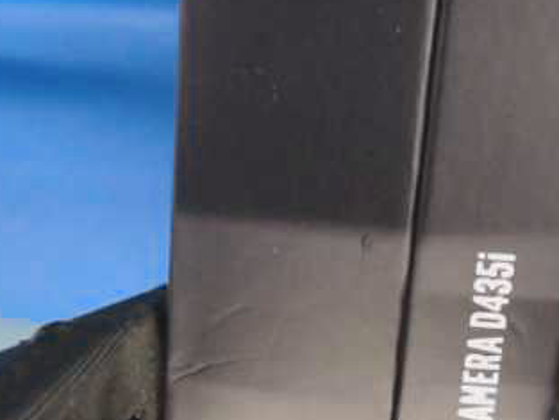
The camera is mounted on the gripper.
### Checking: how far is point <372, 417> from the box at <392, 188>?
About 1.1 inches apart.

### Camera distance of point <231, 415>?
Roughly 5.5 inches.

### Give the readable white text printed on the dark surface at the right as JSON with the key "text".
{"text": "AMERA D435i"}

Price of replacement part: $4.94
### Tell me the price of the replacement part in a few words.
$4.94

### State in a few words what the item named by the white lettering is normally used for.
Capturing images or video

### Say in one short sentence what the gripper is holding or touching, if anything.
No gripper can be clearly made out, so I can't tell whether it is holding or touching anything.

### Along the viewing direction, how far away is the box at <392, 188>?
The box at <392, 188> sits about 5.2 inches away.

